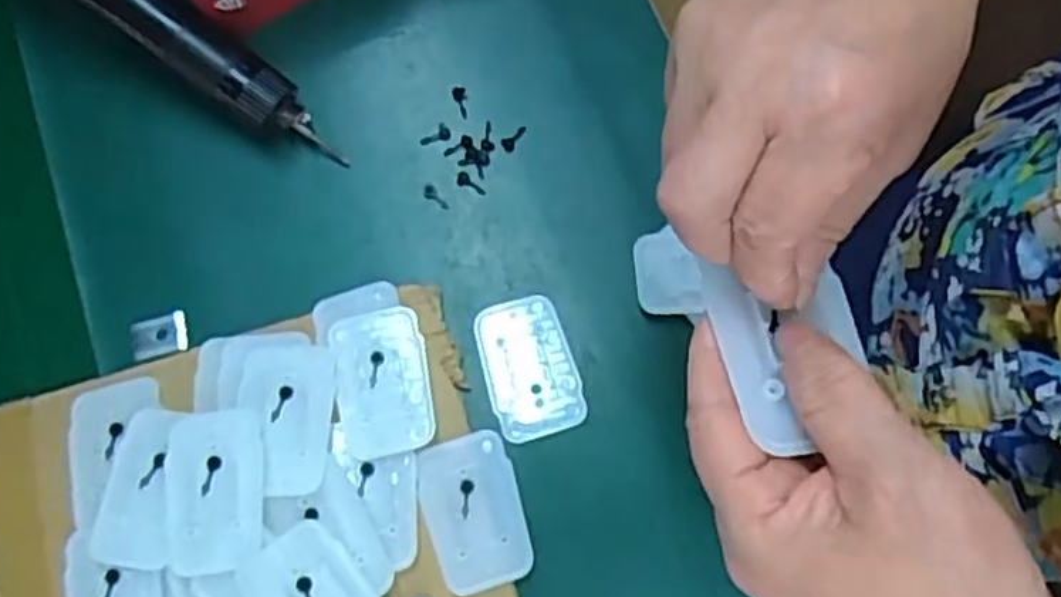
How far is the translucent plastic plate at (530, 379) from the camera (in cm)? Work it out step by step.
Edge pixels: (511, 300), (550, 437)
Real size ≈ 7.3 cm
Apparent size = √((550 − 511)² + (437 − 300)²) = 142 px
Focal length ≈ 910 px
Depth = focal length × real size / apparent size = 910 × 7.3 / 142 = 46.8 cm
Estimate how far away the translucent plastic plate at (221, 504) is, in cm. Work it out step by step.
Edge pixels: (213, 411), (217, 575)
Real size ≈ 7.4 cm
Apparent size = √((217 − 213)² + (575 − 411)²) = 164 px
Depth = focal length × real size / apparent size = 910 × 7.4 / 164 = 41.1 cm
